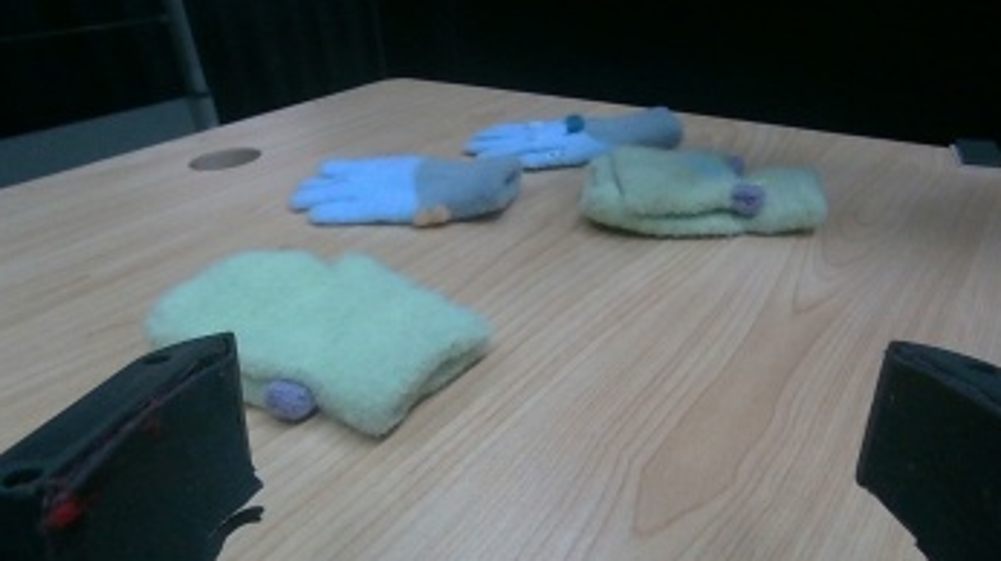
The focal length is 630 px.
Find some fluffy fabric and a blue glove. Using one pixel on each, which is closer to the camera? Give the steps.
Fluffy fabric: pixel (342, 331), depth ~ 20.9 cm
Blue glove: pixel (403, 189), depth ~ 34.0 cm
Depths: 20.9 < 34.0
Answer: fluffy fabric
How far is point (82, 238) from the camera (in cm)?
33.7
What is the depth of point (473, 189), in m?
0.318
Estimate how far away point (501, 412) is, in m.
0.200
